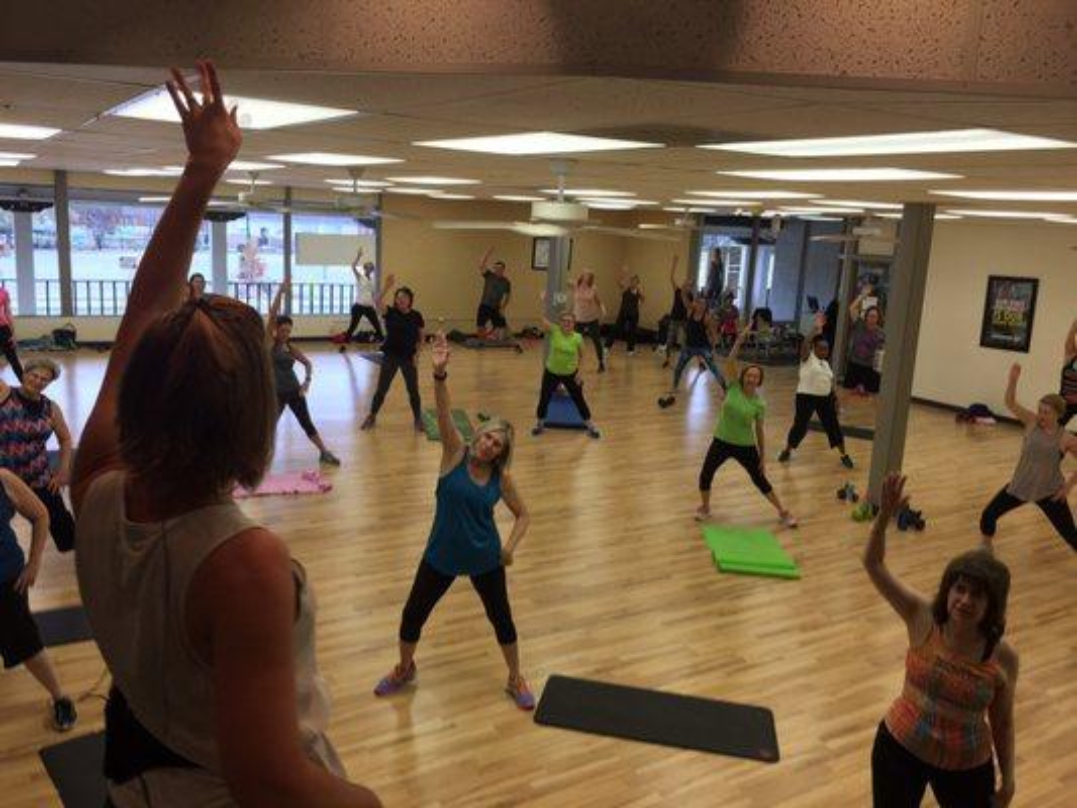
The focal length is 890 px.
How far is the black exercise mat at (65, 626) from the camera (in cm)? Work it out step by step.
Edges: (38, 631), (87, 621)
Physical span ≈ 25.6 cm
Span in pixels = √((87 − 38)² + (631 − 621)²) = 50 px
Distance = focal length × physical span ÷ span in pixels = 890 × 25.6 ÷ 50 = 455.7 cm
